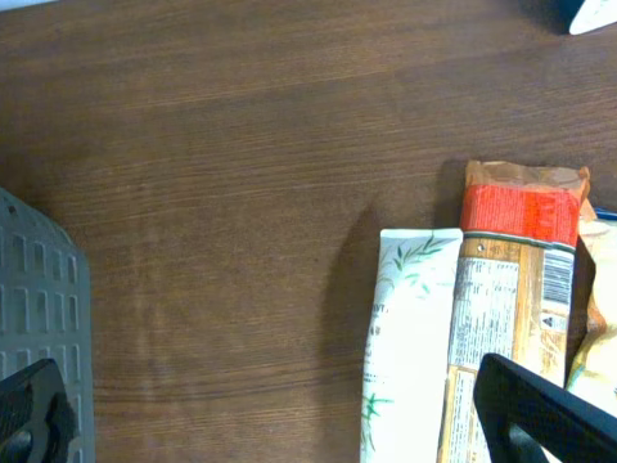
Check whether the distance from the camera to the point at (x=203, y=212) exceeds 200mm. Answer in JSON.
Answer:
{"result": true}
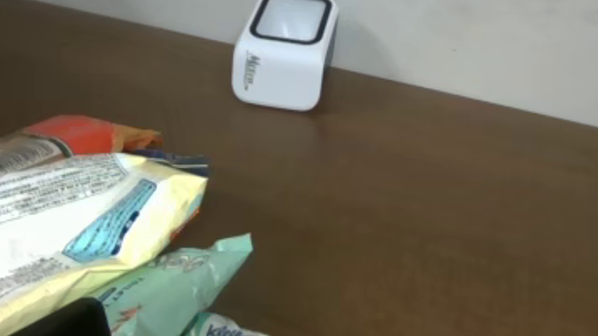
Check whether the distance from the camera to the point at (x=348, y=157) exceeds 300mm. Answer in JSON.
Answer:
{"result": true}
